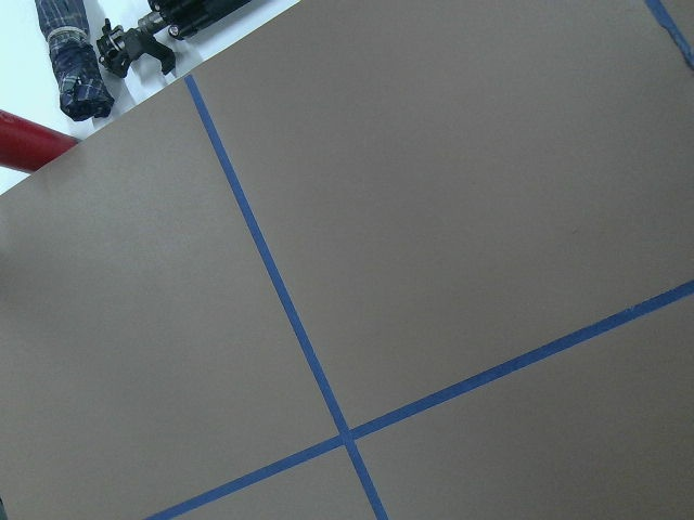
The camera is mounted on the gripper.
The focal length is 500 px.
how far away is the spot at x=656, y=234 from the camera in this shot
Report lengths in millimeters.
Approx. 409 millimeters.
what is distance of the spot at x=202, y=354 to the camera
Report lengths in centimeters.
Approx. 50.4 centimeters.
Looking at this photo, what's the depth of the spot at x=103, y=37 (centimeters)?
Approx. 61.8 centimeters.
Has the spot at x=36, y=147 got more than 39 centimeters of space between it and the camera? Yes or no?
Yes.
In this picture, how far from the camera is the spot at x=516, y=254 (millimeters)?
Approx. 436 millimeters.
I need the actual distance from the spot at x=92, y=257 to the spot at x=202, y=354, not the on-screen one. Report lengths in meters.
Approx. 0.166 meters.
